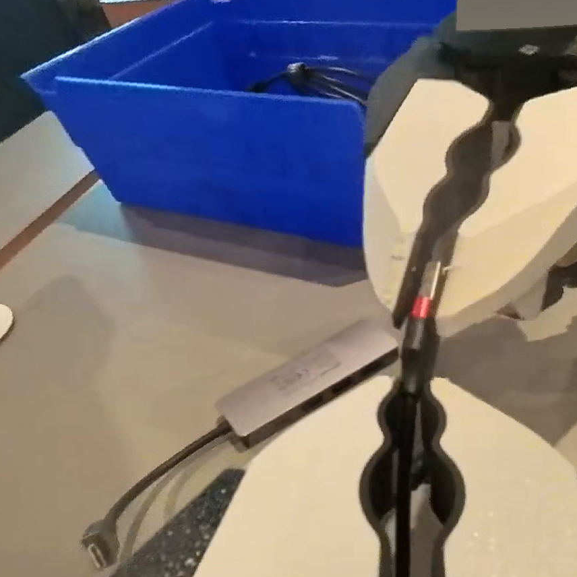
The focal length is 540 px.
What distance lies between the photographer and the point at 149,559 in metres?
0.08

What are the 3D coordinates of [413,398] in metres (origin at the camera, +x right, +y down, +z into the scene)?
(0.029, 0.026, 0.123)

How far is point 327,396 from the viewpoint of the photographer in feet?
0.96

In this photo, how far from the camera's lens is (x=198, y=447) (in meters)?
0.28

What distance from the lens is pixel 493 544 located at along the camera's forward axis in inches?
2.75

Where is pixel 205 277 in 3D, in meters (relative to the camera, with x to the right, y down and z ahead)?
(-0.054, -0.002, 0.419)

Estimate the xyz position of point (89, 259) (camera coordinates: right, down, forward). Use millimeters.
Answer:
(-145, -13, 477)

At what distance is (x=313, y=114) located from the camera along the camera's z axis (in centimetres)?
34.7

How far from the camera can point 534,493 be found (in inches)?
3.11

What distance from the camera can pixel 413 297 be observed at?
0.13 meters

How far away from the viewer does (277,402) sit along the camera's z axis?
28.9 centimetres

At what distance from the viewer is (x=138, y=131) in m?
0.45
